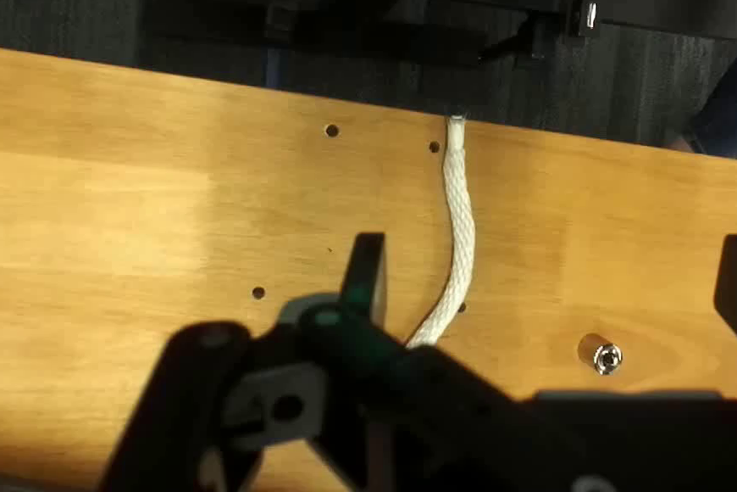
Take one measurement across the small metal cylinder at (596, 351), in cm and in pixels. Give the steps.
Real span ≈ 3.6 cm
Endpoints: (581, 340), (618, 367)
Span in the image = √((618 - 581)² + (367 - 340)²) = 46 px
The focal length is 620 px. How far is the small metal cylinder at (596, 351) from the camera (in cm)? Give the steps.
Distance from the camera = focal length · real span / span in the image = 620 · 3.6 / 46 = 48.5 cm
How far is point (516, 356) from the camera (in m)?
0.515
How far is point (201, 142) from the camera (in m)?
0.446
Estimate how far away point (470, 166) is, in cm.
49.5
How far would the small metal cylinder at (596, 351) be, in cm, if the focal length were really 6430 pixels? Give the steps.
Distance from the camera = focal length · real span / span in the image = 6430 · 3.6 / 46 = 503.2 cm
